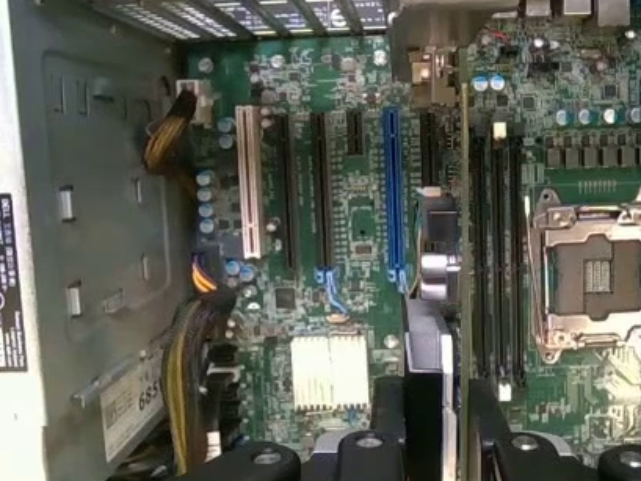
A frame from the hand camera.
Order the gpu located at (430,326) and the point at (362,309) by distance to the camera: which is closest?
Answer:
gpu located at (430,326)
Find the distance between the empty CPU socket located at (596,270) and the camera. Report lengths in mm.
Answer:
340
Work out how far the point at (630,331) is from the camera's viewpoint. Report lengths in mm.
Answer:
342
